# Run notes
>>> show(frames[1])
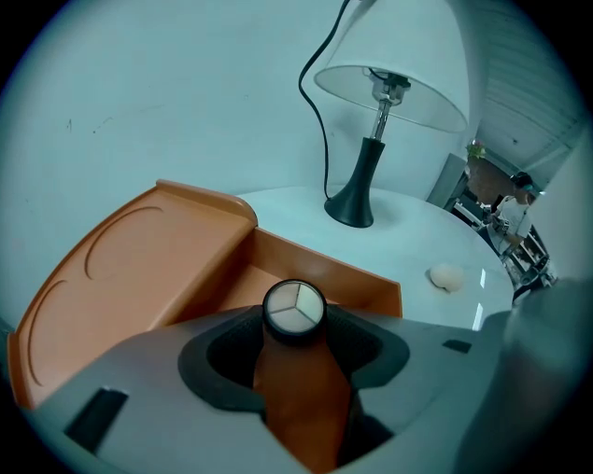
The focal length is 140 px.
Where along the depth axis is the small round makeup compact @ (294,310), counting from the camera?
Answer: Maybe 9.3 cm.
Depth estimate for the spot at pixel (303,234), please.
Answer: That's 20.5 cm.
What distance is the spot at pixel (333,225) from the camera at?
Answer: 23.1 cm from the camera.
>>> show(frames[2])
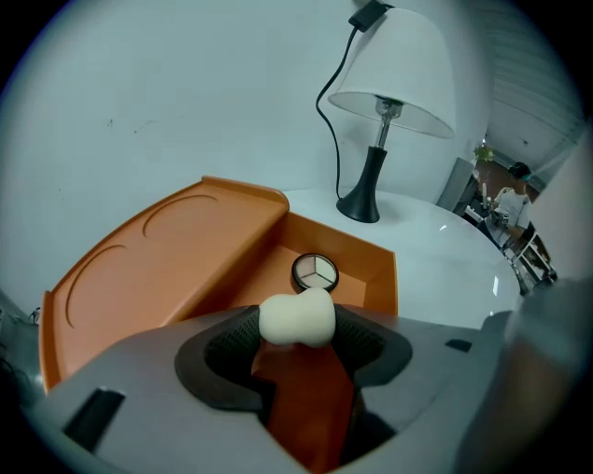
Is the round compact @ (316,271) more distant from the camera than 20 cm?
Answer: no
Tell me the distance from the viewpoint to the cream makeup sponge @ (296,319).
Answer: I'd estimate 7.9 cm.
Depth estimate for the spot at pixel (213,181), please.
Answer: Depth: 16.5 cm.
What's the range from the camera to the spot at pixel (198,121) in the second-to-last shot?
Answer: 15.8 cm or so.
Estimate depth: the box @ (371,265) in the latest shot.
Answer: Estimated at 14.0 cm.
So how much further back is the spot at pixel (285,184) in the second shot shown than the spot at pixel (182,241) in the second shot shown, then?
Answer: Something like 24.1 cm.
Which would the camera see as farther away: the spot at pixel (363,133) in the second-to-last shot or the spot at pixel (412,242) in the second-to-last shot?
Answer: The spot at pixel (363,133) in the second-to-last shot is more distant.
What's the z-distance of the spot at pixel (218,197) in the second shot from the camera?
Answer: I'd estimate 14.6 cm.
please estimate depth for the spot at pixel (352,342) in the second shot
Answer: Its depth is about 6.3 cm.
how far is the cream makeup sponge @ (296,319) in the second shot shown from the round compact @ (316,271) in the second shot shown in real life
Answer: My estimate is 7.1 cm.
